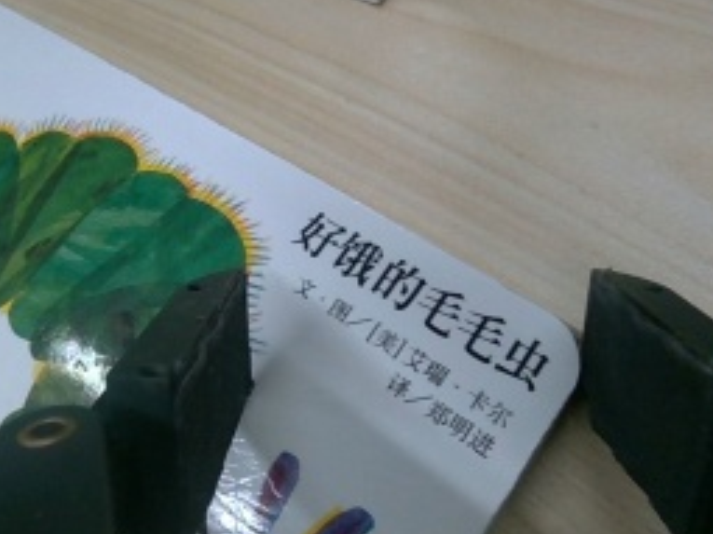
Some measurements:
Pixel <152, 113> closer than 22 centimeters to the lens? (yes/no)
yes
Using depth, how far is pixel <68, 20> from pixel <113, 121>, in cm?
roughly 6.1 centimeters
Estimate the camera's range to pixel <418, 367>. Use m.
Approximately 0.109 meters.
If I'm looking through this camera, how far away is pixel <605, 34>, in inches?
That's 5.2 inches.
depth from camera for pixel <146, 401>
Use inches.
The depth is 2.6 inches.
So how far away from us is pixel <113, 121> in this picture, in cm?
Roughly 14.6 centimeters.
